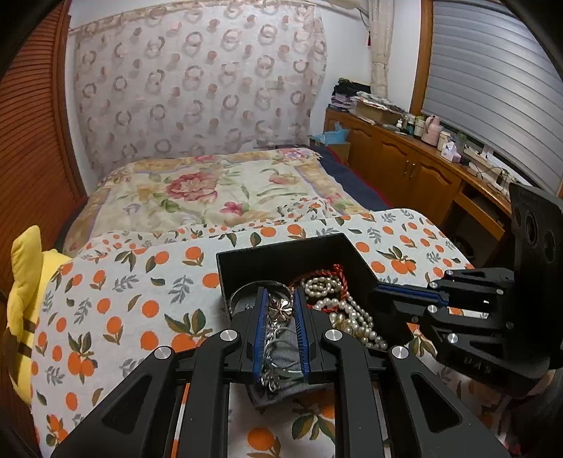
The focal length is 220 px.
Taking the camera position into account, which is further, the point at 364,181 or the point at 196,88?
the point at 196,88

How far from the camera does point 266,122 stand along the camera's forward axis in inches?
71.46

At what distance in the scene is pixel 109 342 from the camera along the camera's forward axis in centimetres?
15.0

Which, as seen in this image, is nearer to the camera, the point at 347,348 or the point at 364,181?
the point at 347,348

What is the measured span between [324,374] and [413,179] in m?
1.54

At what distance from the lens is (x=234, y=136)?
5.954ft

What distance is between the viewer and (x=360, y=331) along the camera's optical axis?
6.58 inches

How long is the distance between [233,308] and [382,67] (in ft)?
7.45

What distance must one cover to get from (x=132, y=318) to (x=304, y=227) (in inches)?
9.99

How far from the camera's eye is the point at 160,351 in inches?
2.60

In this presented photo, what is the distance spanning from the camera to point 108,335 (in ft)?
0.51

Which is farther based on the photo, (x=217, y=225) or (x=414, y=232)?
(x=217, y=225)

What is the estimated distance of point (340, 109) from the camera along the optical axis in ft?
5.91

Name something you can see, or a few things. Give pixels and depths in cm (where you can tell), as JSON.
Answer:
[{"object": "floral bedspread", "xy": [218, 187], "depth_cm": 94.3}, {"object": "yellow plush toy", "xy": [25, 282]}, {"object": "wooden cabinet", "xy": [415, 166], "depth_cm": 119.4}, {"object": "black open box", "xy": [282, 257], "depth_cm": 20.7}, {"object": "red cord", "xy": [340, 271]}, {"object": "silver flower ornament", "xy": [280, 310], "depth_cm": 19.1}]

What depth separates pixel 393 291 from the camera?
13.9cm

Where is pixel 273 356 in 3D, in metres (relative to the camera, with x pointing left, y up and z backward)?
(0.006, -0.101, -0.167)

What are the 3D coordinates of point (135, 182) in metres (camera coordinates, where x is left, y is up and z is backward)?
(0.737, 0.289, -0.889)

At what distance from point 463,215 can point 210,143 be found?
2.18 meters
